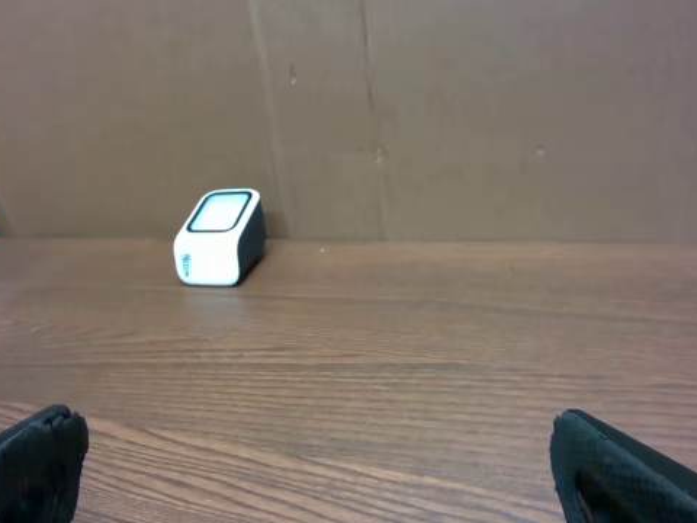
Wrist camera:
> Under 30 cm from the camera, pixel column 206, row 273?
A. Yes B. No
B.
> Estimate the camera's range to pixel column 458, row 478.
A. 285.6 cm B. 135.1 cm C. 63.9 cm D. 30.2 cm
D.
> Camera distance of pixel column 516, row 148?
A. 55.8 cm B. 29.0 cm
A.
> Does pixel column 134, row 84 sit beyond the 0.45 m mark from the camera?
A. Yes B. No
A.
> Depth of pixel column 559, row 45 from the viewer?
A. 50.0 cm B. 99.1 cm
A.
